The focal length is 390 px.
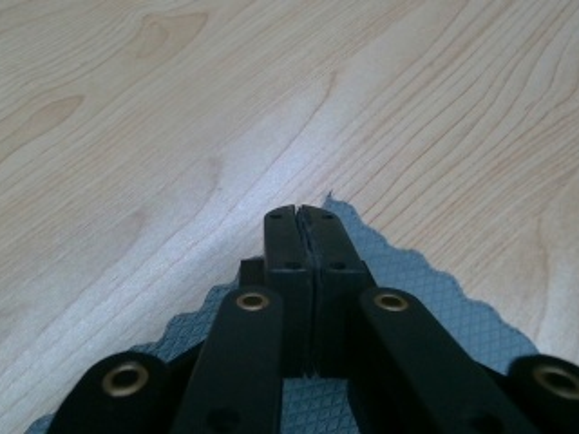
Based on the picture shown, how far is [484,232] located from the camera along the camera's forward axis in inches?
5.67

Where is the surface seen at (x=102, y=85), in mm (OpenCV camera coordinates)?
(-75, -53, 152)

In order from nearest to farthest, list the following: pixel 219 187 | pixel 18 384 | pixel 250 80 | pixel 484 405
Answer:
pixel 484 405 < pixel 18 384 < pixel 219 187 < pixel 250 80

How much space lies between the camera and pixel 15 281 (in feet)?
0.386

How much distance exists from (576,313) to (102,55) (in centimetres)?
20.0

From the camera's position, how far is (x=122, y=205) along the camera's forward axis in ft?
0.433

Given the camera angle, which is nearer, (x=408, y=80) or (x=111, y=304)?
(x=111, y=304)

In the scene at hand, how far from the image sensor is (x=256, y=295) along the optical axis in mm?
75

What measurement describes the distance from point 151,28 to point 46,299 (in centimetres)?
12.1

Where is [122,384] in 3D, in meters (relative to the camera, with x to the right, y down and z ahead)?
(-0.026, 0.026, 0.058)

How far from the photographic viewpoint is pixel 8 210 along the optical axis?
0.127 meters

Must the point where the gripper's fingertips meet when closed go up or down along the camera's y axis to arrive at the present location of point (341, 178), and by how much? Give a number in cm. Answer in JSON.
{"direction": "up", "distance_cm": 2.2}

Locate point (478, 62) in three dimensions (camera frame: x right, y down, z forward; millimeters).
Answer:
(82, -68, 178)

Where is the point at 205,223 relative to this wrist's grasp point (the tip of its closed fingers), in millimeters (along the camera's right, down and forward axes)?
(-30, -5, 19)

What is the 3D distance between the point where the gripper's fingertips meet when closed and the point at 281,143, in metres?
0.051

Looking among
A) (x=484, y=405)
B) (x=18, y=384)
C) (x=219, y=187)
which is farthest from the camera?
(x=219, y=187)

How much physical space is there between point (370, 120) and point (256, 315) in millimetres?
112

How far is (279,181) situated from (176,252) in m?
0.044

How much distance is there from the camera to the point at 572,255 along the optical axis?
144mm

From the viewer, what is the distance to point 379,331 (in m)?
0.067

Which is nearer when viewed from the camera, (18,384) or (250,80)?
(18,384)

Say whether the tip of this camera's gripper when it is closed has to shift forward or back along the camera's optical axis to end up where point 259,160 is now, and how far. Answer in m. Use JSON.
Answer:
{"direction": "forward", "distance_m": 0.032}

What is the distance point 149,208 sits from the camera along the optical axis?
13.3 cm

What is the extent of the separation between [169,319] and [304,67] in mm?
115

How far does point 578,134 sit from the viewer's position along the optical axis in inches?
6.57

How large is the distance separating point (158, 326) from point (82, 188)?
0.186 ft
